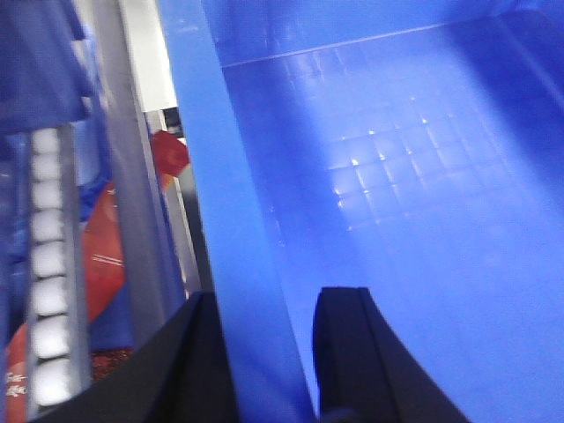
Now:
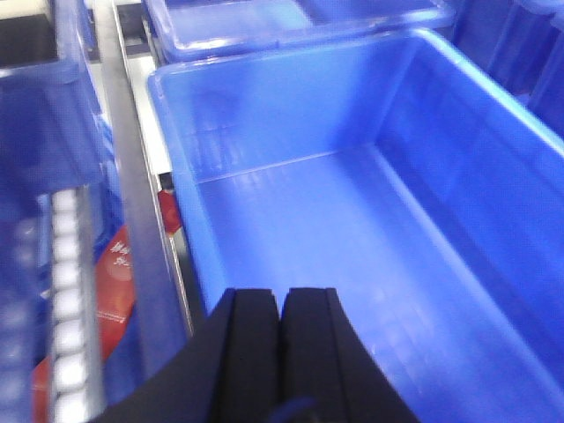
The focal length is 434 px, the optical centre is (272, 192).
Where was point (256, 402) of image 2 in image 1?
on the gripper
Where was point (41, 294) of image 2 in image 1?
[17, 248]
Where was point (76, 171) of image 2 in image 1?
[56, 107]
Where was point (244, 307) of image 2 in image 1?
on the gripper
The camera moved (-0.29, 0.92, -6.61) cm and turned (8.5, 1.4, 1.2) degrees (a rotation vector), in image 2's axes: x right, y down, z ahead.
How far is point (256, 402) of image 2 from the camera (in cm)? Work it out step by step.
Match in image 1: it moves with the camera, so can't triangulate
Estimated depth ≈ 7.9 cm
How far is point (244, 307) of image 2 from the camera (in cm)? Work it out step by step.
Match in image 1: it moves with the camera, so can't triangulate
Estimated depth ≈ 10.9 cm
